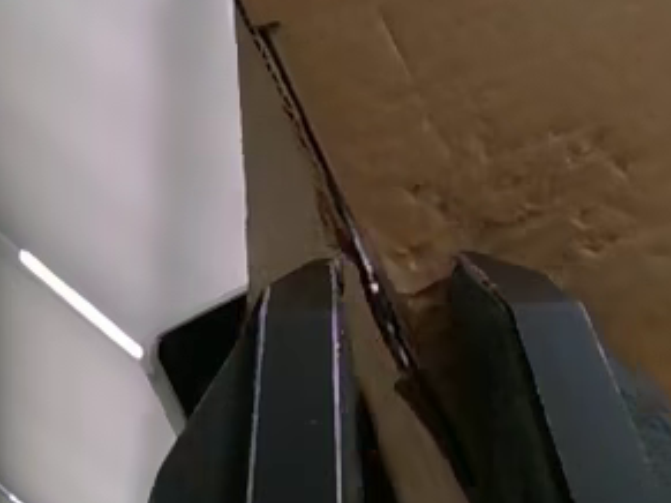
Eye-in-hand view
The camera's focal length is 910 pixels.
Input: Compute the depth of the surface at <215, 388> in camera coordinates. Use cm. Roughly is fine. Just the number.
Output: 8
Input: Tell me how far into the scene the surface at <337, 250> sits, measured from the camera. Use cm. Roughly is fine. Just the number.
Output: 12
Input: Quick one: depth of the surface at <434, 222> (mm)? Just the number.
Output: 110
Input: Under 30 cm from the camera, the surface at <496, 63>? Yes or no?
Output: Yes
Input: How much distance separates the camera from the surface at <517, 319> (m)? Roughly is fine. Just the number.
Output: 0.08
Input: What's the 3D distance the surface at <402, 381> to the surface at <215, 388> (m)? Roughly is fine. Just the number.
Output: 0.03
